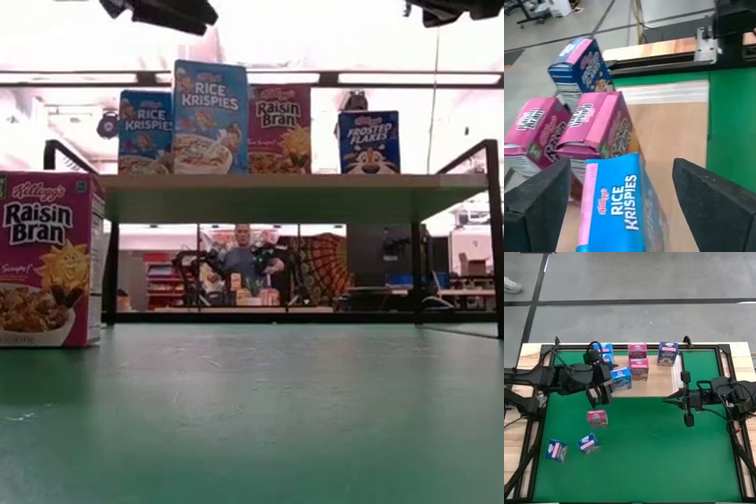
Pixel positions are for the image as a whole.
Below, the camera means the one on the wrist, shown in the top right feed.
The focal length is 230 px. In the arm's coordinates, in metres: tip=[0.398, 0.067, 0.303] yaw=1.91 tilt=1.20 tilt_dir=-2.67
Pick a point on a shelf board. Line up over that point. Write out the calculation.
Shelf board: at (673, 129)
Spot straight below the gripper: (638, 202)
Offset right in the image ~ 0.043 m
Offset up in the image ~ 0.159 m
Image right, in the arm's axes = (cos(yaw), sin(yaw)) = (cos(1.91), sin(1.91)) = (-0.333, 0.943)
Image up, in the arm's axes = (-sin(yaw), cos(yaw)) = (-0.943, -0.333)
Move = offset right * image right + offset up * image up = 0.043 * (-0.333, 0.943) + 0.159 * (-0.943, -0.333) = (-0.164, -0.012) m
Goal = tip + move = (0.398, 0.067) + (-0.164, -0.012) = (0.234, 0.055) m
Distance to move = sqrt((-0.164)**2 + (-0.012)**2) = 0.164 m
Lined up to begin with (within 0.02 m)? 0.164 >= 0.02, so no
